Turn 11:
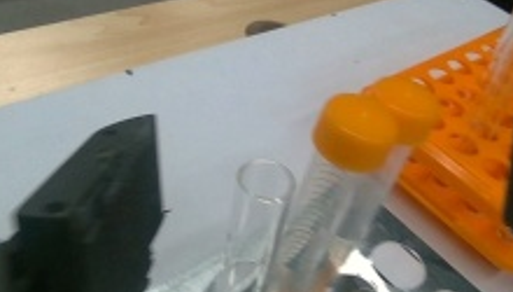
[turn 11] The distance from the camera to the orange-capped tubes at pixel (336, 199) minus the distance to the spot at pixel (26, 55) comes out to -8.9 in.
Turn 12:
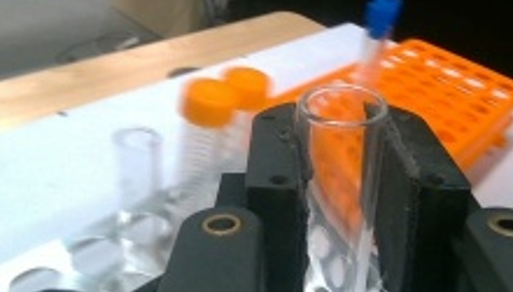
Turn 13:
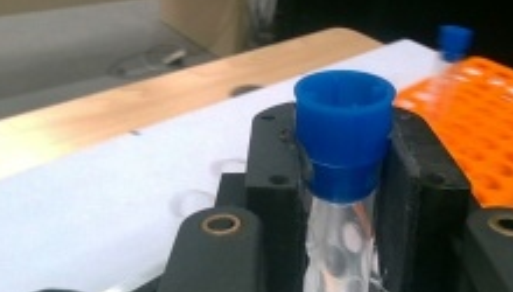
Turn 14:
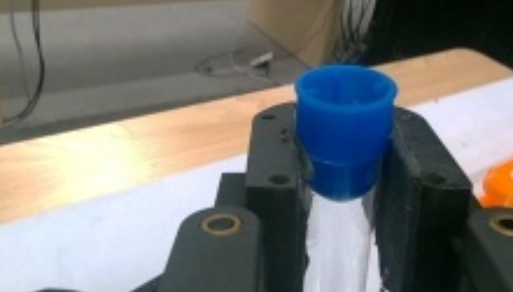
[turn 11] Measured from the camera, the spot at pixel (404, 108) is 5.5 in away.
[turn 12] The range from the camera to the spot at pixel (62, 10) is 75.8 in.
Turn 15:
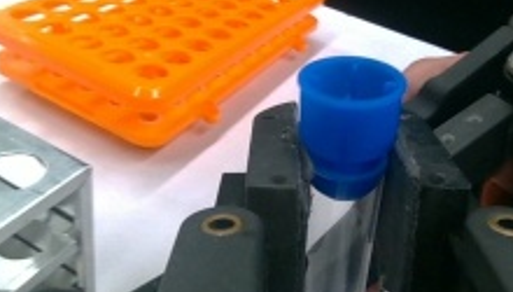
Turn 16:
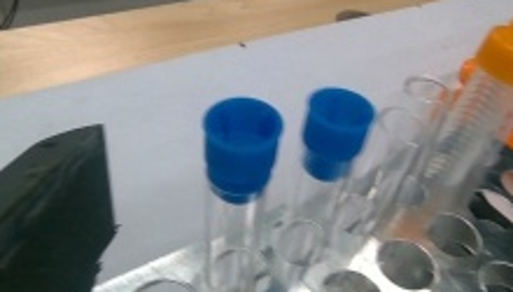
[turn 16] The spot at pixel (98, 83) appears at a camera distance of 12.4 in.
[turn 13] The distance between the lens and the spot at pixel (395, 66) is 22.2 in.
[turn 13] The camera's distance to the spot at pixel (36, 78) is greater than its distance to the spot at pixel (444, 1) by 23.8 in.
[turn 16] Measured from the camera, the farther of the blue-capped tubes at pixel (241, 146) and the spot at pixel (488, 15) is the spot at pixel (488, 15).
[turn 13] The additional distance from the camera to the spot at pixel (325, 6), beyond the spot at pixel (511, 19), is 15.6 in.
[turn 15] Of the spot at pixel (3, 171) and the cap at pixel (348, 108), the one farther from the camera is the spot at pixel (3, 171).
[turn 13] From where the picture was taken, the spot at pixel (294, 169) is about 3.3 in away.
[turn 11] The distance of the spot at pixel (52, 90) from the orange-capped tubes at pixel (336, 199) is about 10.3 in.
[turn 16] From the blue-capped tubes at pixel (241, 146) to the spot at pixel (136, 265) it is 5.4 in.
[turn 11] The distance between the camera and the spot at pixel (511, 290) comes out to 10.2 in.
